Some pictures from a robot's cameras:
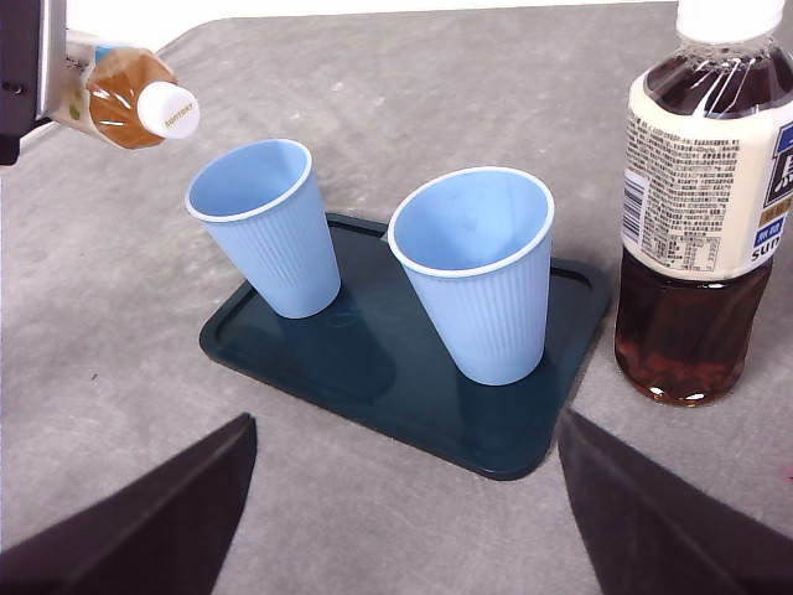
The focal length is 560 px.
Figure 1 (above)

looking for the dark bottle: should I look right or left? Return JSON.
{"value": "right"}
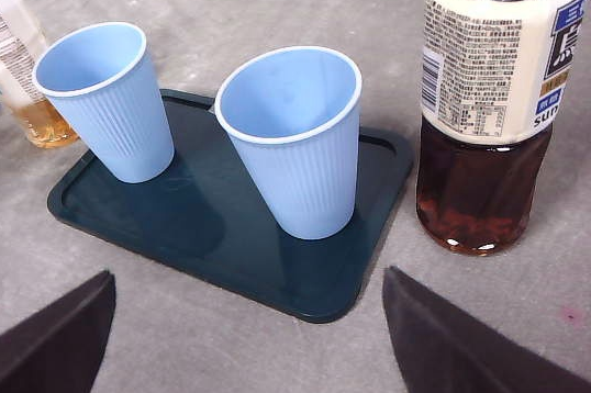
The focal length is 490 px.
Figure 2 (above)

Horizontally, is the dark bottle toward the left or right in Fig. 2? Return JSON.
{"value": "right"}
